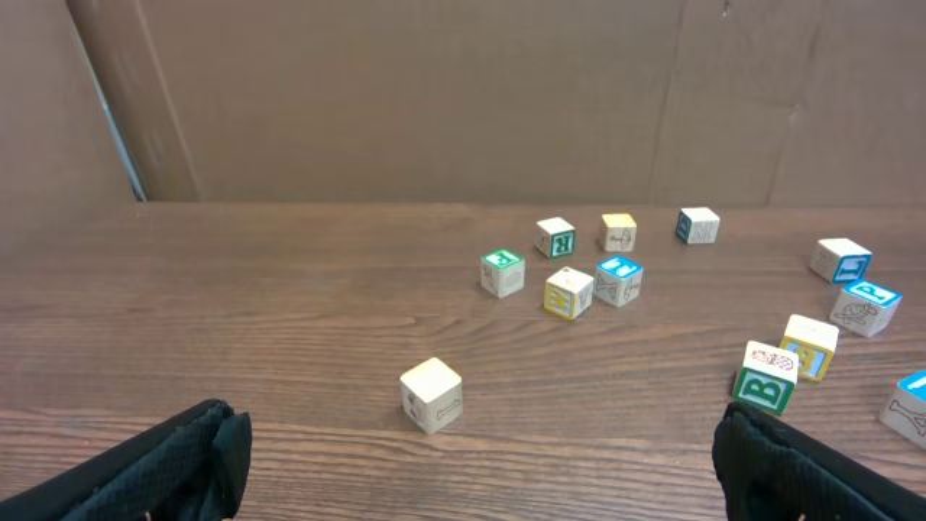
Q: If a line-scan sensor read this frame column by column starting from the left edge, which would it capture first, the pale wooden cube @ [431, 384] or the blue-faced cube @ [865, 303]?
A: the pale wooden cube
Q: If you listed the objects in the order a Hebrew reader scans a line, which comes last, the pale wooden cube @ [431, 384] or the blue-faced cube @ [865, 303]?
A: the pale wooden cube
